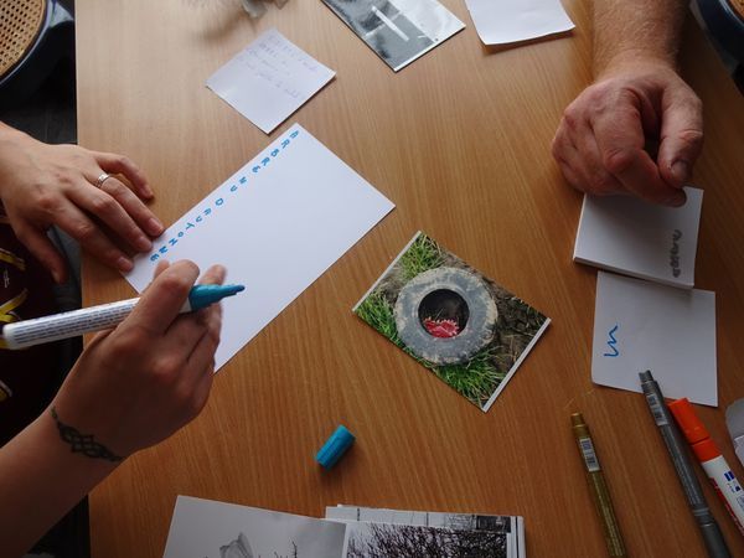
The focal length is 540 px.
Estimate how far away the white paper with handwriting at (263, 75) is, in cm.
79.3
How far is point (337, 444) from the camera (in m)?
0.583
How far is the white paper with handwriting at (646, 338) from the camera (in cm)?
63.9
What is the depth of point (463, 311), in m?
0.644
